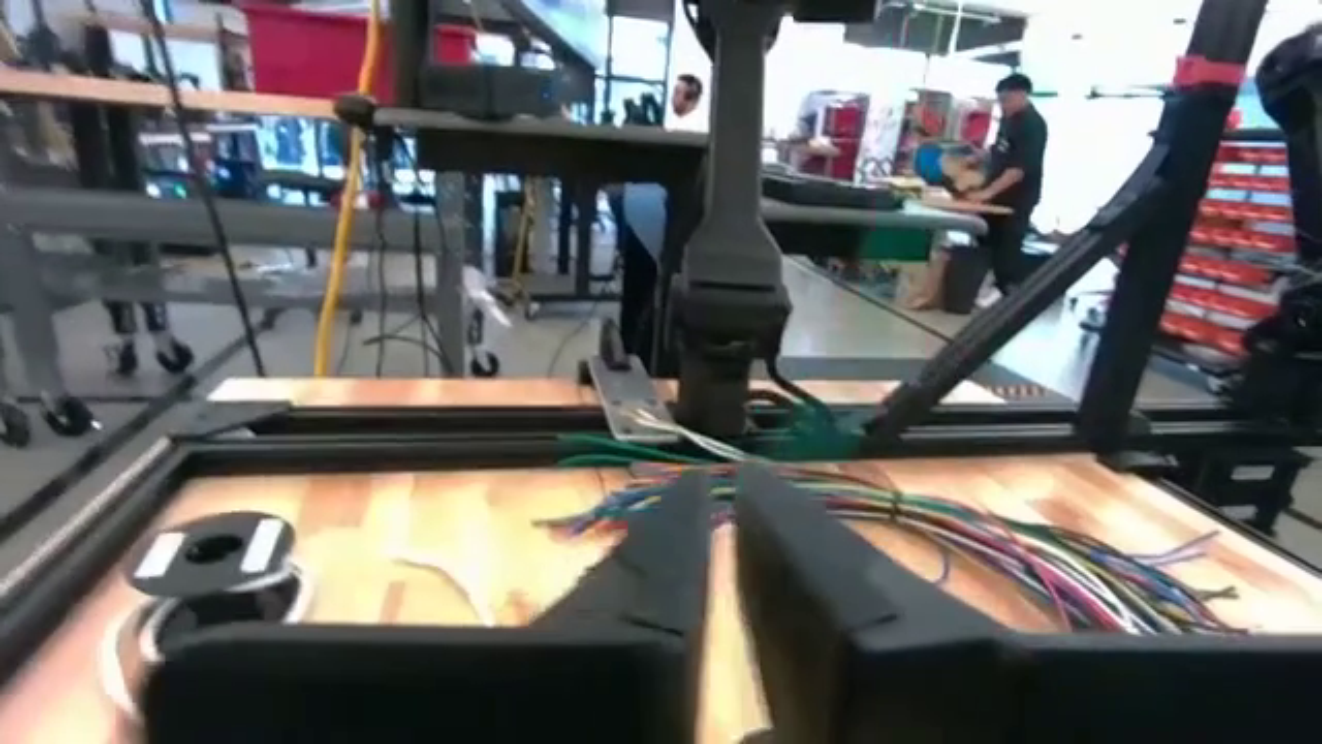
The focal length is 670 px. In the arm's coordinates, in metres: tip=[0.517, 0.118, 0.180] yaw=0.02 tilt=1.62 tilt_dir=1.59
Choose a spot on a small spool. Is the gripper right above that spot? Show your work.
Small spool: pixel (217, 554)
Going straight down, the gripper lands: below the picture
Gap right in the picture ≈ -0.222 m
Gap up in the picture ≈ 0.180 m
Picture right, in the arm's axes = (cos(yaw), sin(yaw)) = (cos(0.02), sin(0.02)) = (1.000, 0.020)
Picture up, in the arm's axes = (-sin(yaw), cos(yaw)) = (-0.020, 1.000)
Move = gap right * picture right + gap up * picture up = -0.222 * (1.000, 0.020) + 0.180 * (-0.020, 1.000) = (-0.226, 0.176) m
Target = tip + move = (0.517, 0.118) + (-0.226, 0.176) = (0.291, 0.294) m
Length of the move = sqrt((-0.226)^2 + 0.176^2) = 0.286 m
Lined up (within 0.02 m)? 0.286 >= 0.02, so no
